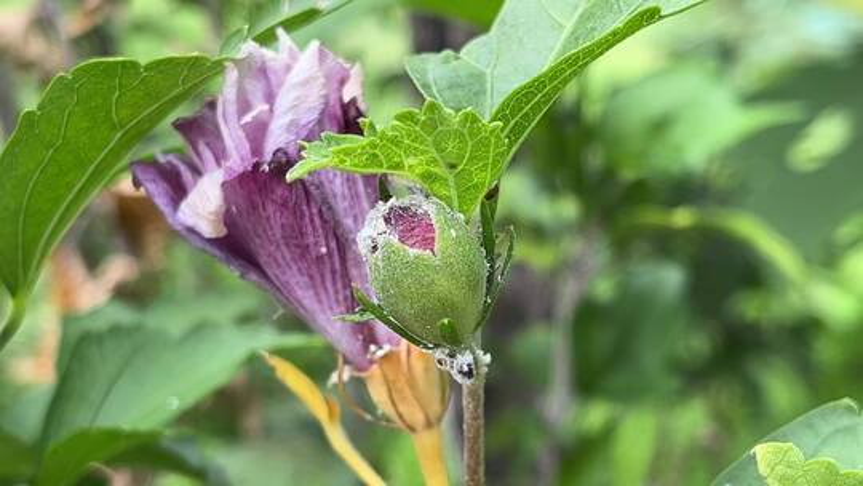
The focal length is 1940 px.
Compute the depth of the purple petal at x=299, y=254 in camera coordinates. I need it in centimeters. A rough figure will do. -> 24cm
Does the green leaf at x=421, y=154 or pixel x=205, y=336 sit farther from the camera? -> pixel x=205, y=336
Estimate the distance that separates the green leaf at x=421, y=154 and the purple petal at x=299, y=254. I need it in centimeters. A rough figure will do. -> 3cm
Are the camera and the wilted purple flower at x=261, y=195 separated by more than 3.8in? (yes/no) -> yes
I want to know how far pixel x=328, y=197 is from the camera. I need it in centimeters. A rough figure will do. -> 24cm
